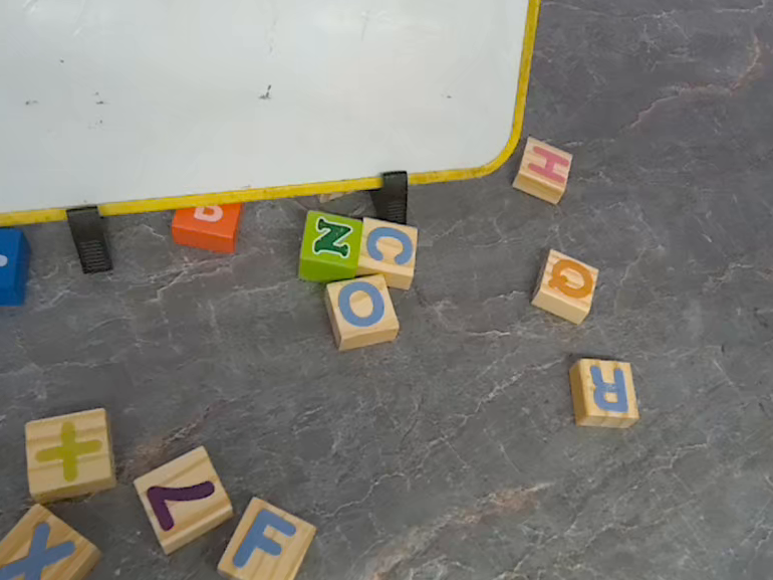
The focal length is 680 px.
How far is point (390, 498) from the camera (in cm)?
31.2
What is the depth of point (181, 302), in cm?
33.3
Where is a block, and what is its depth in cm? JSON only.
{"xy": [46, 558], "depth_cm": 25.6}
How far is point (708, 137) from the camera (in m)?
0.481
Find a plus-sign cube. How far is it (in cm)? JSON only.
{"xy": [66, 445], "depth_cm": 27.6}
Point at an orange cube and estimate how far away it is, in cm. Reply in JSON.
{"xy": [200, 227], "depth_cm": 33.7}
